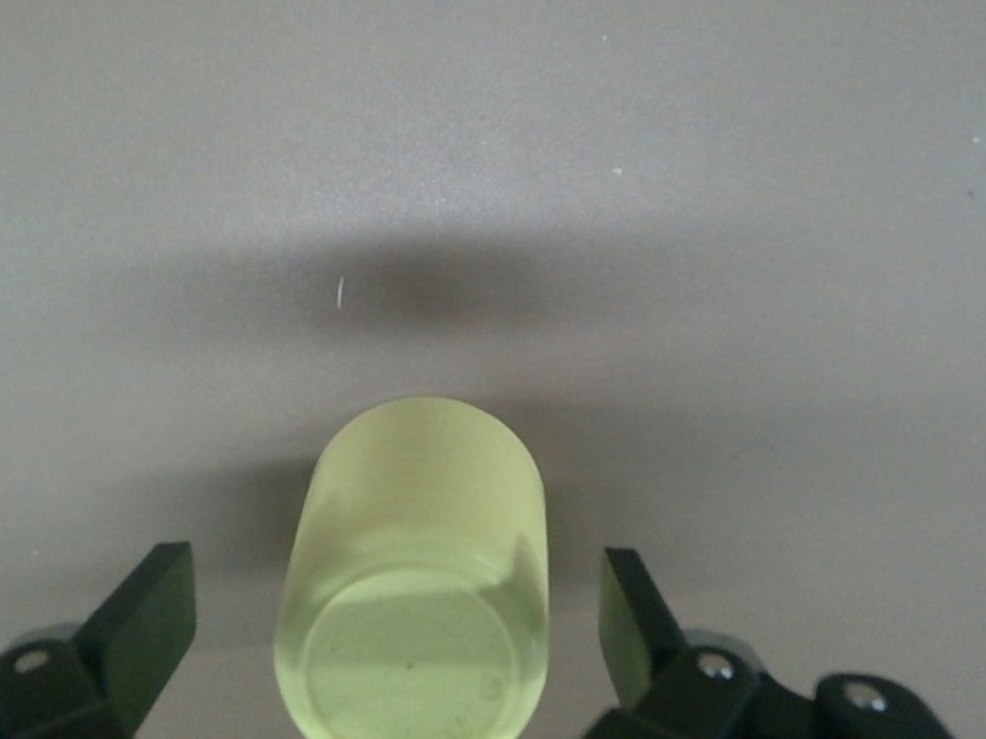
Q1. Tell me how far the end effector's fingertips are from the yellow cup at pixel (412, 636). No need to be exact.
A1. My estimate: 3 centimetres.

